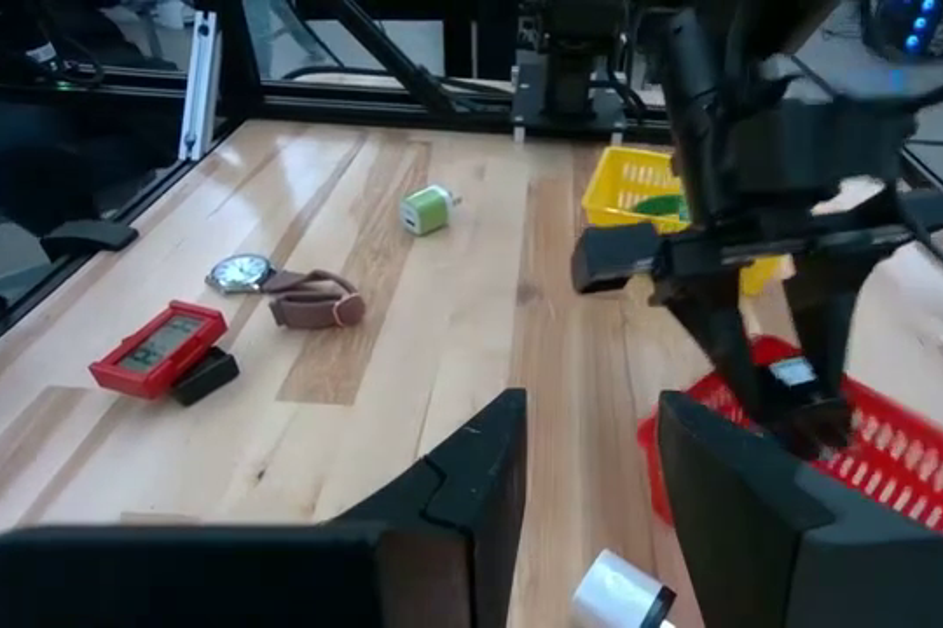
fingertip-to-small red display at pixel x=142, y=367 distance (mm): 300
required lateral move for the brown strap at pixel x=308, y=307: left
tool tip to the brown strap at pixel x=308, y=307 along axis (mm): 244
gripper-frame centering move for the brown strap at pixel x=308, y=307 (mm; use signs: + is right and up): -159, -67
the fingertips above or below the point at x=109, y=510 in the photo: above
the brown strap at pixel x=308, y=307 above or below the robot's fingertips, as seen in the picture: above
